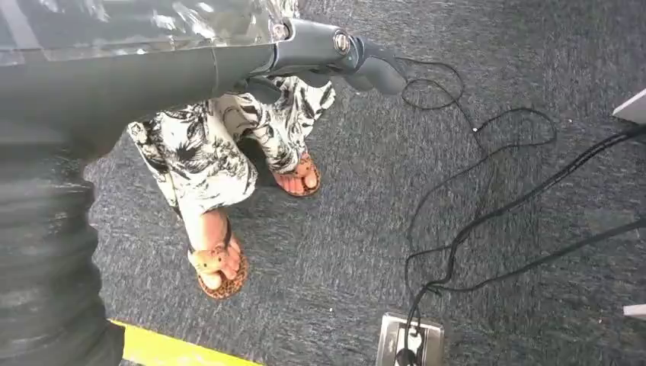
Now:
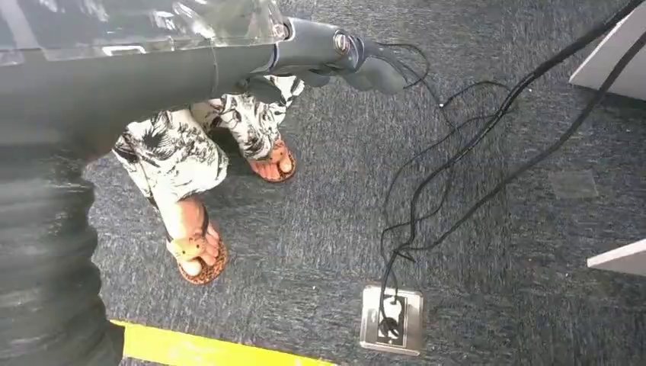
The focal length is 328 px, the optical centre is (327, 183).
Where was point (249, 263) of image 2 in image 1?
[266, 278]
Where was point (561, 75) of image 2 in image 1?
[604, 107]
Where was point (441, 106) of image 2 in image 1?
[474, 130]
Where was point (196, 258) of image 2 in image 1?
[217, 272]
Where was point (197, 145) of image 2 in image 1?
[230, 160]
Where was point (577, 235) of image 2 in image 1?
[613, 279]
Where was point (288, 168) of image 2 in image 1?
[313, 183]
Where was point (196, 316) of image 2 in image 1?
[208, 328]
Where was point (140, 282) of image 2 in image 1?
[155, 287]
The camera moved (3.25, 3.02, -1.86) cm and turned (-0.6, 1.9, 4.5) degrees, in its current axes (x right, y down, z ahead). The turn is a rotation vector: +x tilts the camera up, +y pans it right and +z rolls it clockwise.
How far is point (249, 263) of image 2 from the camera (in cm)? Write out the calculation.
In image 1: (266, 278)
Lens distortion: small
Without the rotation = (266, 278) rotated by (0.6, -1.9, -4.5) degrees = (262, 280)
Disparity in y = 280 - 263 = 17 px
Pixels from centre = 280 - 183 = 97 px
Depth = (focal length * move down - pixels from centre * move ahead) / disparity = (328 * 3.02 - 97 * (-1.86)) / 17 = (990.56 - (-180.42)) / 17 = 1170.98 / 17 = 68.9 cm
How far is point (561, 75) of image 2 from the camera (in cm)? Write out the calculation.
In image 1: (604, 107)
Lens distortion: small
Without the rotation = (604, 107) rotated by (0.6, -1.9, -4.5) degrees = (580, 85)
Disparity in x = 580 - 561 = 19 px
Pixels from centre = 580 - 327 = 253 px
Depth = (focal length * move right - pixels from centre * move ahead) / disparity = (328 * 3.25 - 253 * (-1.86)) / 19 = (1066 - (-470.58)) / 19 = 1536.58 / 19 = 80.9 cm
